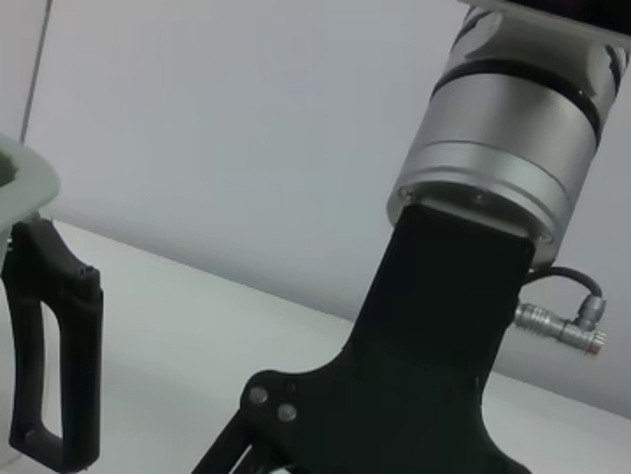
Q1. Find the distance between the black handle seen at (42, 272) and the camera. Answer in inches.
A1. That's 17.2 inches.

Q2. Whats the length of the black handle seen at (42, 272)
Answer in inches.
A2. I make the black handle seen at (42, 272) about 4.3 inches.

